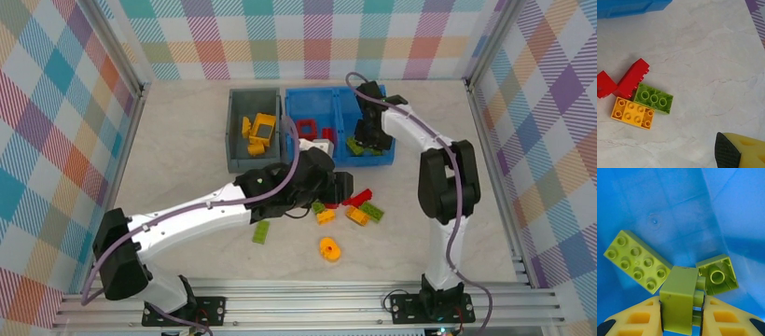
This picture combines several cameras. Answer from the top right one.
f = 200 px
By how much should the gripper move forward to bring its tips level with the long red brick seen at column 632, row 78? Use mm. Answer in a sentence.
To be level with the long red brick seen at column 632, row 78, the gripper must still advance 192 millimeters.

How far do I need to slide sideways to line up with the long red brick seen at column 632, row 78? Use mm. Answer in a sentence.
I need to move sideways to line up with the long red brick seen at column 632, row 78, and the move is 29 millimeters left.

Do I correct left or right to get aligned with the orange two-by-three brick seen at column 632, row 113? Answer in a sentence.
Aligning the TCP with the orange two-by-three brick seen at column 632, row 113 requires a shift to the left.

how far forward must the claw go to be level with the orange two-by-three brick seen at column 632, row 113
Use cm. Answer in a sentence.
In the gripper's forward direction, the gap from the tips to the orange two-by-three brick seen at column 632, row 113 measures 16.8 centimeters.

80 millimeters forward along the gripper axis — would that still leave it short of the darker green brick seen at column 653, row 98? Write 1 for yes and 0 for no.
1

